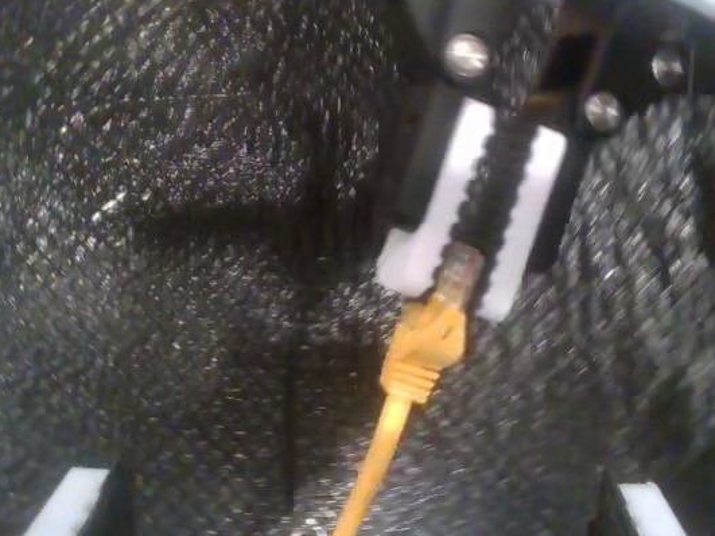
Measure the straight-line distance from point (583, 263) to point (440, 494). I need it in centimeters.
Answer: 14.6
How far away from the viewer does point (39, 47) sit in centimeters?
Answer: 43.1
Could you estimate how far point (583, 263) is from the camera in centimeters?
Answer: 44.6
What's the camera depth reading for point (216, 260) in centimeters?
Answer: 42.4
